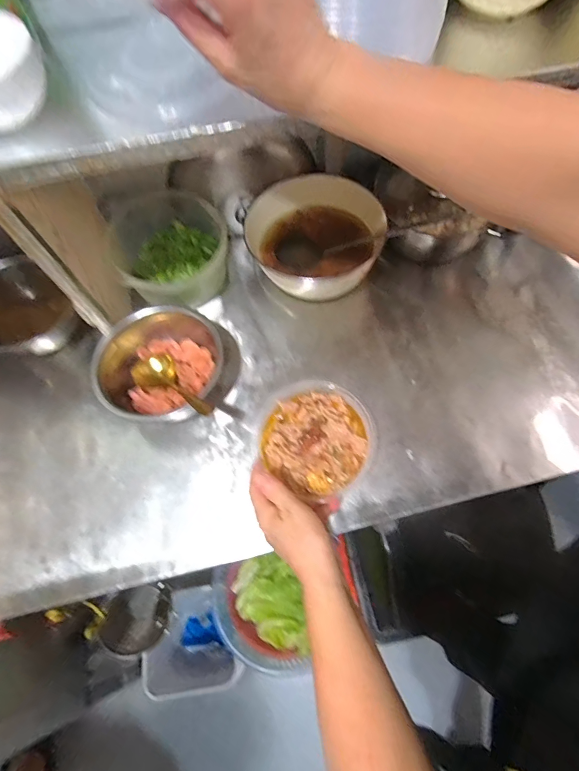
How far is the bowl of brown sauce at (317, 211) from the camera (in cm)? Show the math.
Opposite edges: (243, 228), (388, 228)
Real size ≈ 22.1 cm
Apparent size = 388 − 243 = 145 px
Focal length ≈ 390 px
Distance from the camera = focal length × real size ÷ apparent size = 390 × 22.1 ÷ 145 = 59.4 cm
